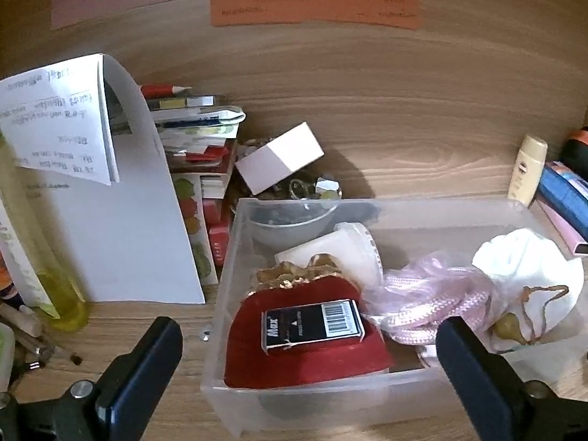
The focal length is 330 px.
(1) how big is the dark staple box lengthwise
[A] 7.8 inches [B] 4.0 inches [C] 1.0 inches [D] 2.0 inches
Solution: D
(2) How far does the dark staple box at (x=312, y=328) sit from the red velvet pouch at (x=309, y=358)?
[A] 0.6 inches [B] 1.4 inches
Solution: A
